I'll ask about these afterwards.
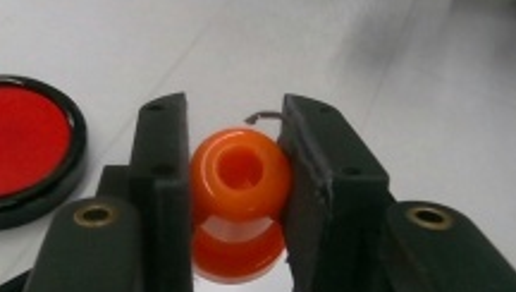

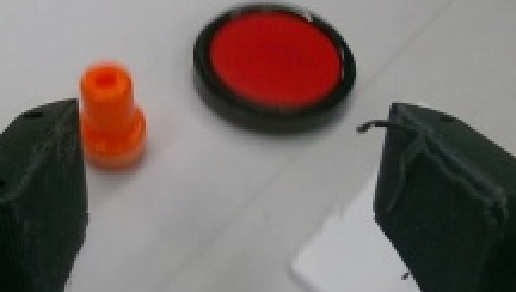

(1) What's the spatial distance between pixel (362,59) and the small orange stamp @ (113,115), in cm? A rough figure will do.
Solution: About 12 cm
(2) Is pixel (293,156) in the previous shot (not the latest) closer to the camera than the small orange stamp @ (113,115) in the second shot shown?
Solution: Yes
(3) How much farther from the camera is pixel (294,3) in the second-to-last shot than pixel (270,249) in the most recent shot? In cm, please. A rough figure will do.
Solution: 12 cm
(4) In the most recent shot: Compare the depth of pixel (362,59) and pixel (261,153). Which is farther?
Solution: Pixel (362,59)
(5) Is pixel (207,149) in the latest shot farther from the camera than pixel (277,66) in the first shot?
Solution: No
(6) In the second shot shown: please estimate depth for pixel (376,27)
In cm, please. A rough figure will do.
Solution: About 26 cm
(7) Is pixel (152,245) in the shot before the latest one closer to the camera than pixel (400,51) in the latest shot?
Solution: Yes
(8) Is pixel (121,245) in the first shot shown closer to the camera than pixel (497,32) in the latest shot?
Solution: Yes
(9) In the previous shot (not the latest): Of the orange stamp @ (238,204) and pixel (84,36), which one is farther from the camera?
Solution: Pixel (84,36)
